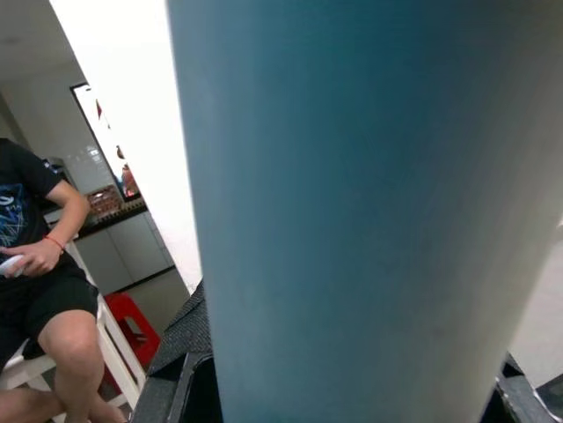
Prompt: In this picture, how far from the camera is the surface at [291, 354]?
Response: 5.5 centimetres

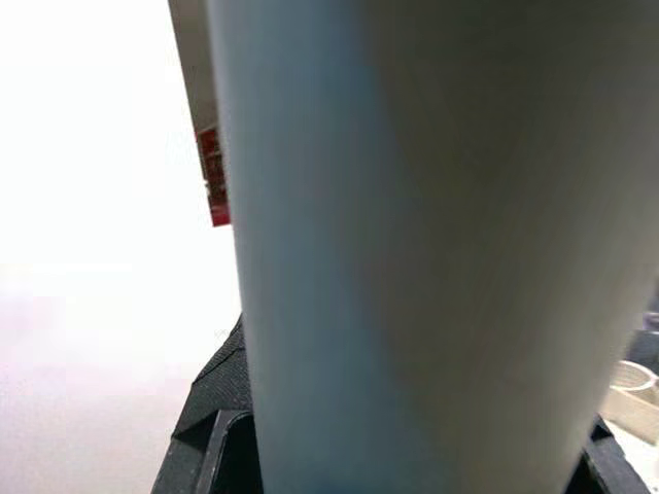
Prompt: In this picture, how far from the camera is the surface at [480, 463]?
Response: 7.1 centimetres

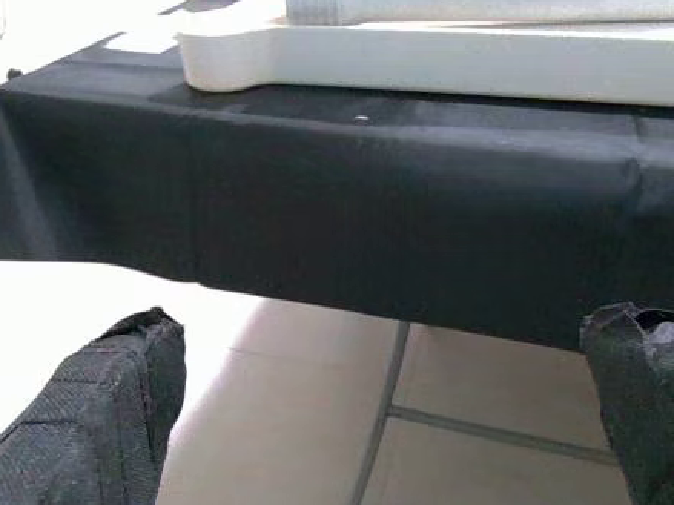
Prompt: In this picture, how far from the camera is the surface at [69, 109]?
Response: 37.8 centimetres

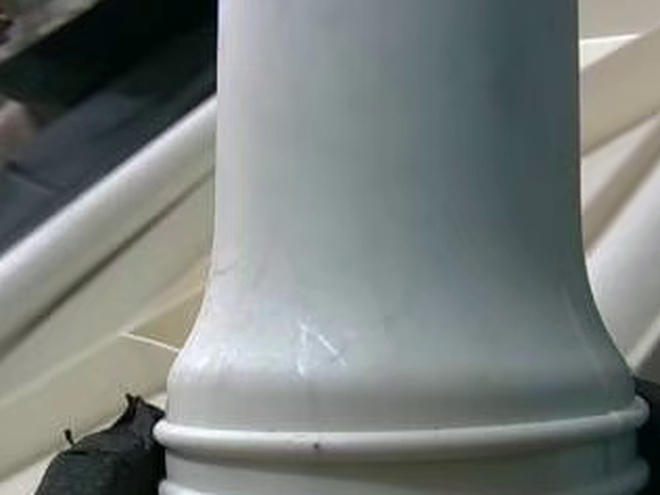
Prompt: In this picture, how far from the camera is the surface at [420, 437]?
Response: 6.7 centimetres

